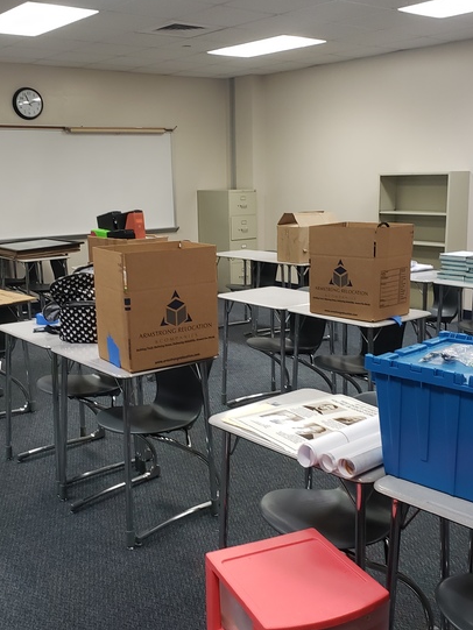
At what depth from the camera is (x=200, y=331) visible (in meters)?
2.85

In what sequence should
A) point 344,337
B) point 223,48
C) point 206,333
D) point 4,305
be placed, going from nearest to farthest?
point 206,333, point 4,305, point 344,337, point 223,48

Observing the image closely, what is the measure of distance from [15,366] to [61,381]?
252cm

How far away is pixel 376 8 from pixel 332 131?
2.88 meters

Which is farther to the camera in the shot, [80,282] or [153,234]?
[153,234]

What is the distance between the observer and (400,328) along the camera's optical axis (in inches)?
148

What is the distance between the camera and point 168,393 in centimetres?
320

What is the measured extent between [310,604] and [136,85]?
299 inches

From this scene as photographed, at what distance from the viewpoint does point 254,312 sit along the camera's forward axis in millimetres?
6121

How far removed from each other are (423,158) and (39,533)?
565 centimetres

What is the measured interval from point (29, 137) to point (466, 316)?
16.6 ft

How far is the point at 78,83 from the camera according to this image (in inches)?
300

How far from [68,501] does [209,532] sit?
74 centimetres

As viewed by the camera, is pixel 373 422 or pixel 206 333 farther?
pixel 206 333

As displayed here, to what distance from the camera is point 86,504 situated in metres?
3.16

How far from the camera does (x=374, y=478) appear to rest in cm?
167

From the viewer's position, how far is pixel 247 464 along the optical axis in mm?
3604

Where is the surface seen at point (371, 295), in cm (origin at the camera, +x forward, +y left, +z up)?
(356, -70, 10)

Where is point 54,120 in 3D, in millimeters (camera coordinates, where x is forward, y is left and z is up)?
(7529, 2045, 2183)

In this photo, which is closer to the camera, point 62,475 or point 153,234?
point 62,475

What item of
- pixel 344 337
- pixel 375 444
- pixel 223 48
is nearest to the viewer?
pixel 375 444

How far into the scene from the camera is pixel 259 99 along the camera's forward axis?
28.6ft

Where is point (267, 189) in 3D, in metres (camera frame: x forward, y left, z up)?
(8.98, -0.41, 1.68)
